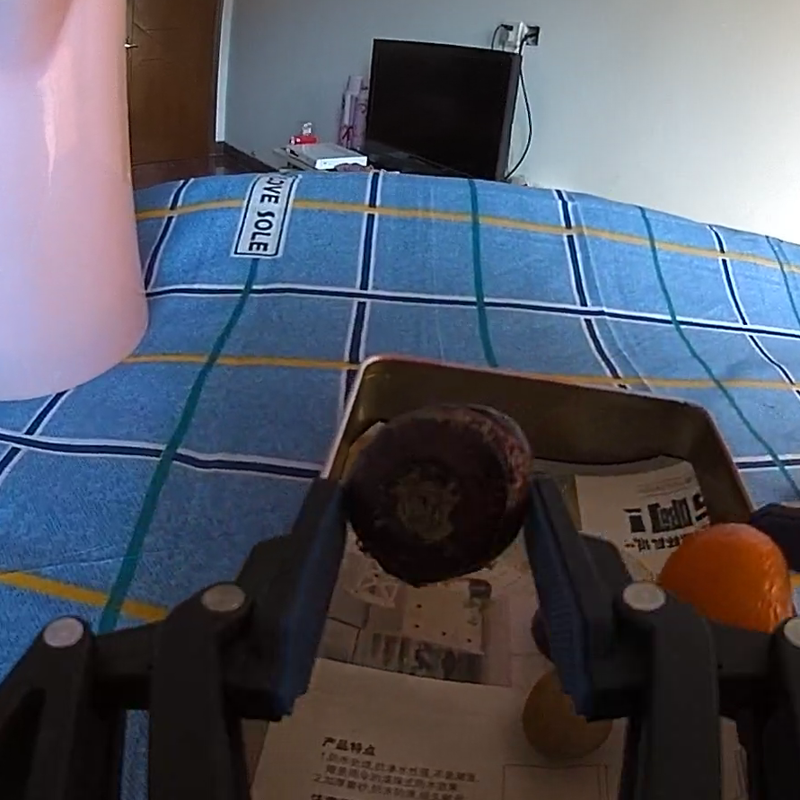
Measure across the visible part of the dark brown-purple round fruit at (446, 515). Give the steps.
True size ~ 3.7 cm
Opposite edges: (420, 409), (462, 577)
Apparent size = sqrt((462 - 420)**2 + (577 - 409)**2) = 173 px
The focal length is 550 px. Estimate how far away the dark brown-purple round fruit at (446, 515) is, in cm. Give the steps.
Distance = focal length * true size / apparent size = 550 * 3.7 / 173 = 11.8 cm
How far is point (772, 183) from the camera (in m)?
1.119
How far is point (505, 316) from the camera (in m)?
0.364
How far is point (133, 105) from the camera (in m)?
3.390
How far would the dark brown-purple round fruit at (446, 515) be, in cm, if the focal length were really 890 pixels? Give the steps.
Distance = focal length * true size / apparent size = 890 * 3.7 / 173 = 19.0 cm
